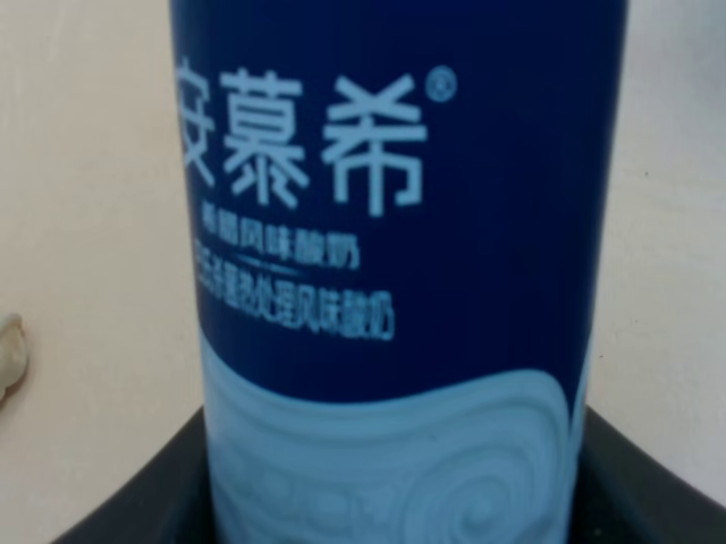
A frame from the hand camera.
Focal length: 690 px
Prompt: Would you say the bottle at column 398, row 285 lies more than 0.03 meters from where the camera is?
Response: Yes

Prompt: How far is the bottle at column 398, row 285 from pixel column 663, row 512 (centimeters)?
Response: 3.9 centimeters

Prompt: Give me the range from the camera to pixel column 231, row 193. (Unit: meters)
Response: 0.068 meters

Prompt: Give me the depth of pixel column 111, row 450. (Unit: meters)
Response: 0.359 meters

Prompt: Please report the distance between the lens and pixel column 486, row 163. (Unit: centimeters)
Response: 6.4 centimeters

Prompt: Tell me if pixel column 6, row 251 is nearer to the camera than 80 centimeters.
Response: Yes

